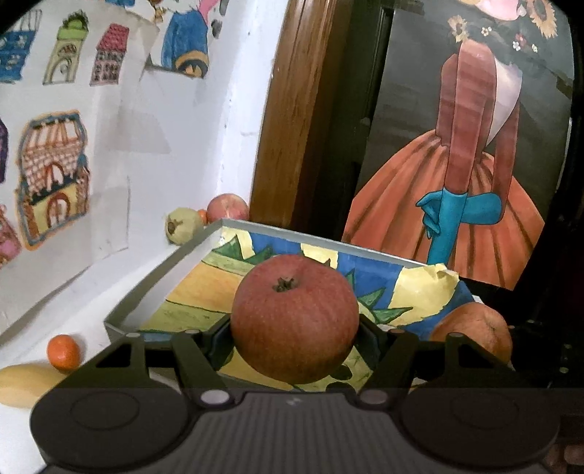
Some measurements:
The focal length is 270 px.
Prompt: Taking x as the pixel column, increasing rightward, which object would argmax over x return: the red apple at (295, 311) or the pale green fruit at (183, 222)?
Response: the red apple

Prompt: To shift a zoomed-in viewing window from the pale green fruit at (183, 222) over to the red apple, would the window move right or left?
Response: right

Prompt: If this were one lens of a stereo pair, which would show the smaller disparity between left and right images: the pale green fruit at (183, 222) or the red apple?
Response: the pale green fruit

